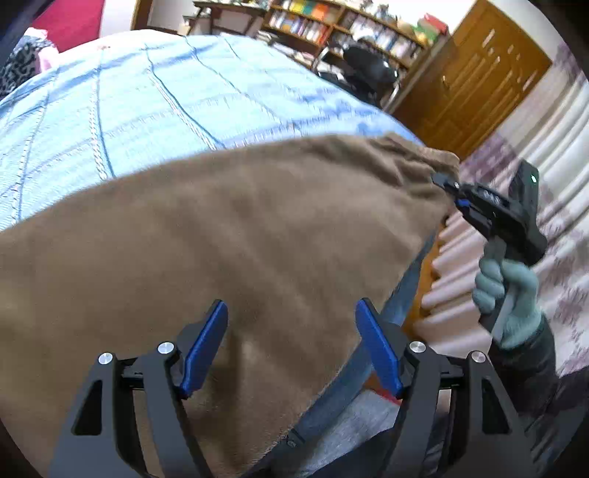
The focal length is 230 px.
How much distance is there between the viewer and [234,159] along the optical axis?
0.590ft

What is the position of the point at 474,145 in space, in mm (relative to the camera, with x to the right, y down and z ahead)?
(1614, -861, 1378)

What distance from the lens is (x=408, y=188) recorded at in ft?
0.873

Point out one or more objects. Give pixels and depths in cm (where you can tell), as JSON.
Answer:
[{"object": "brown fleece pants", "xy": [228, 235], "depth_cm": 14.4}, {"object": "wooden door", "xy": [478, 85]}, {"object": "bookshelf", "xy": [331, 26]}, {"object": "blue bedspread", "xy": [147, 110], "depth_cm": 23.6}]

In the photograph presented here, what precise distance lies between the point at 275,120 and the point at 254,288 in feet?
0.901

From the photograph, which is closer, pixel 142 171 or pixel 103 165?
pixel 142 171

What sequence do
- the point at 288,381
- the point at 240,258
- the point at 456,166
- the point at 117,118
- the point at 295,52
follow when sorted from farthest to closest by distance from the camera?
the point at 295,52 → the point at 456,166 → the point at 117,118 → the point at 240,258 → the point at 288,381

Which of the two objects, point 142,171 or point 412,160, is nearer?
point 142,171

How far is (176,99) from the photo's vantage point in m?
0.270

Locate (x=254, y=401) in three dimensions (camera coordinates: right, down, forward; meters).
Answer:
(-0.020, 0.085, 0.099)

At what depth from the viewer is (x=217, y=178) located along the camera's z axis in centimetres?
16.5

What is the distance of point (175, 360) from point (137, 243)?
0.085 meters

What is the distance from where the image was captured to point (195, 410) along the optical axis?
0.086m

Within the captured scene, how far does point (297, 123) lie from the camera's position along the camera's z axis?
0.318 meters

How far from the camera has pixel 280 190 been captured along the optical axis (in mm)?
183

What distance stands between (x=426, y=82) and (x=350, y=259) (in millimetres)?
2171

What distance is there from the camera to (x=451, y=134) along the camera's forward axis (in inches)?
58.31

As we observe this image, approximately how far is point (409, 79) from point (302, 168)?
1.982 metres
